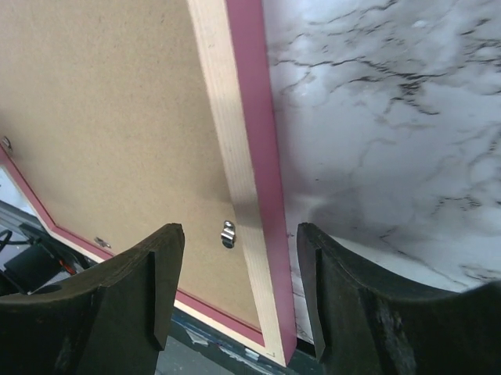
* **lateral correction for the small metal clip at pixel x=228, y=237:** left 0.008 m
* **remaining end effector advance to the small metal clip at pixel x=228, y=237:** 0.015 m
